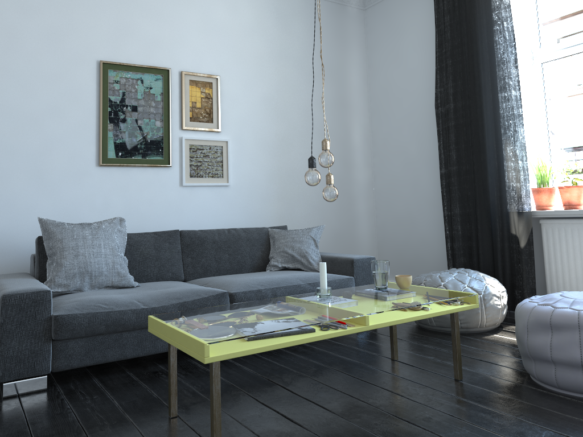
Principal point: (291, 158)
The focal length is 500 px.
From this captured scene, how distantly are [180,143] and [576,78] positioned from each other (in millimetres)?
3239

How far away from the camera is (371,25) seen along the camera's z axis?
5.35m

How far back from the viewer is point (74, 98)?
3.72 m

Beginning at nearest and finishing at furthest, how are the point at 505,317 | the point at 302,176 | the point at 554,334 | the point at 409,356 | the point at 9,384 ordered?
the point at 554,334
the point at 9,384
the point at 409,356
the point at 505,317
the point at 302,176

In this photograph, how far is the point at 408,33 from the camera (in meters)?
4.89

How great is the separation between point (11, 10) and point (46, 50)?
1.14ft

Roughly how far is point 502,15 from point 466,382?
2.75 m

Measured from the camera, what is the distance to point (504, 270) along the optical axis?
3.79 m

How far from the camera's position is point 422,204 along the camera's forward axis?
4.68 meters

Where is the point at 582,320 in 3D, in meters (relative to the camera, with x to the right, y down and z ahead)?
(1.23, 0.68, 2.12)

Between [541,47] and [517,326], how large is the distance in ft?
9.10

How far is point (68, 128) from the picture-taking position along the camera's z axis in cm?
368

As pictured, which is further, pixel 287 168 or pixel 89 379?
pixel 287 168

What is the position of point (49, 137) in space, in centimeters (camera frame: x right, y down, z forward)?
(-174, -15, 360)

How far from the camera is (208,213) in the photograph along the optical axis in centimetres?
420

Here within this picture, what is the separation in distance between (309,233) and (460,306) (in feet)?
5.56

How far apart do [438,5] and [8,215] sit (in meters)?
3.79

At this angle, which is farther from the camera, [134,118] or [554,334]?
[134,118]

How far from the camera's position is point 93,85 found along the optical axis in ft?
12.5

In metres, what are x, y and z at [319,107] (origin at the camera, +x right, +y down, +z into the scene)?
(0.28, -0.51, 4.97)

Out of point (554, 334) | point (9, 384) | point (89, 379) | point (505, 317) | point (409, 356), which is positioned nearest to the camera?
point (554, 334)

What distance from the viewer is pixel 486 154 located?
398 centimetres

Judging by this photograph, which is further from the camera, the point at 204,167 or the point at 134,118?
the point at 204,167
